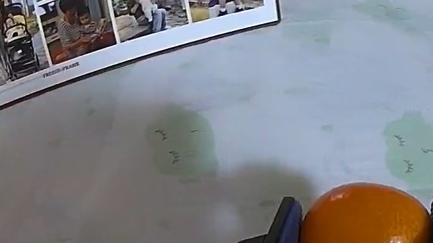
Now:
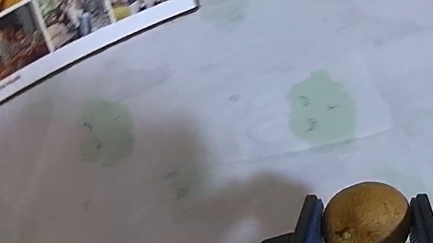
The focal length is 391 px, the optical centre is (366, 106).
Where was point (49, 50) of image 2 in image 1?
[115, 41]
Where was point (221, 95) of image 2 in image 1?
[313, 123]
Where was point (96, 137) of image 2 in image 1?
[172, 148]
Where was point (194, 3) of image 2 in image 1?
[276, 16]
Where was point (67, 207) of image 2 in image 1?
[138, 222]
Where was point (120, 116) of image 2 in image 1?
[200, 129]
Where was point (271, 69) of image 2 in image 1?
[363, 102]
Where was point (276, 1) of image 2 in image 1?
[362, 28]
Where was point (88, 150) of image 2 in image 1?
[162, 161]
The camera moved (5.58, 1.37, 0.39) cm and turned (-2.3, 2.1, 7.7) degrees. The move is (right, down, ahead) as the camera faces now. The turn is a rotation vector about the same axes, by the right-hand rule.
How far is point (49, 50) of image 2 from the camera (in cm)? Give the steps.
In image 1: (115, 41)
Lens distortion: too large to triangulate
Depth ≈ 25.4 cm
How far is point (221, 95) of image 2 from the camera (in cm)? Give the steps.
In image 1: (313, 123)
Lens distortion: too large to triangulate
Depth ≈ 25.5 cm
